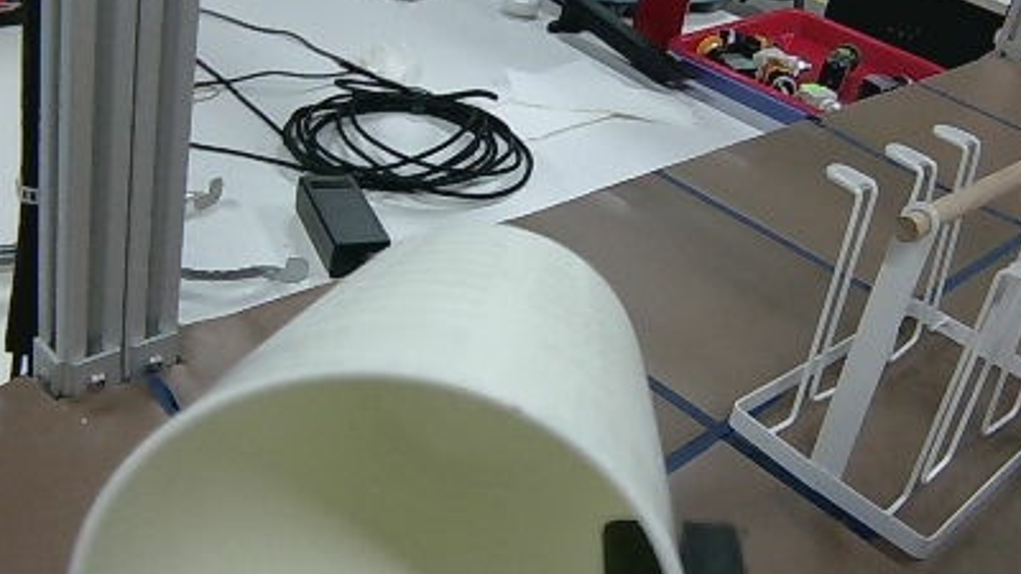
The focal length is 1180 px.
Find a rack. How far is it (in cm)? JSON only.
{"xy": [1001, 406], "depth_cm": 76.8}
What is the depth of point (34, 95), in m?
0.535
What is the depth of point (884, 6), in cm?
227.2
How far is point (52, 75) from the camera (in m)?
0.518
